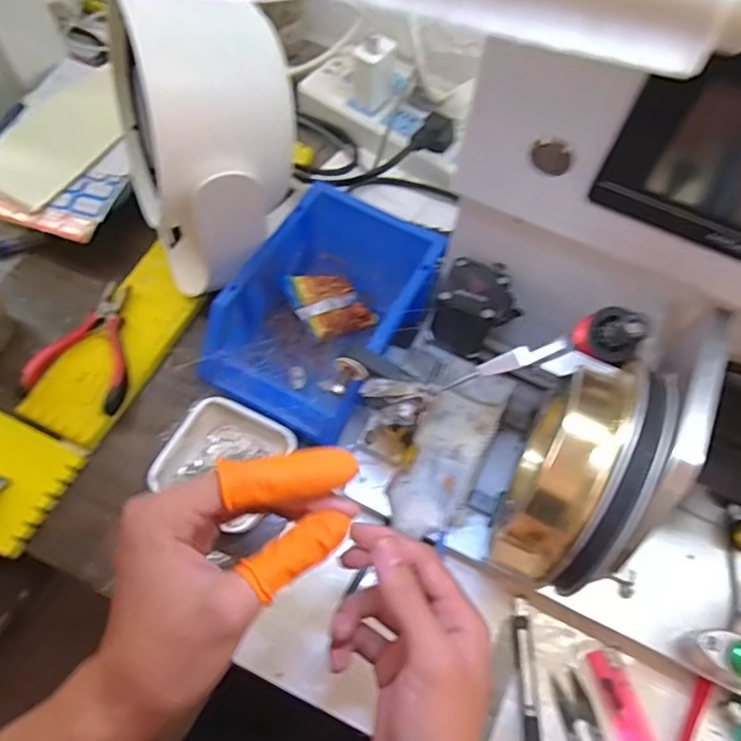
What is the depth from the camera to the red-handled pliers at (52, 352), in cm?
46.2
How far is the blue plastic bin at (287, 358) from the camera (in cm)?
45.7
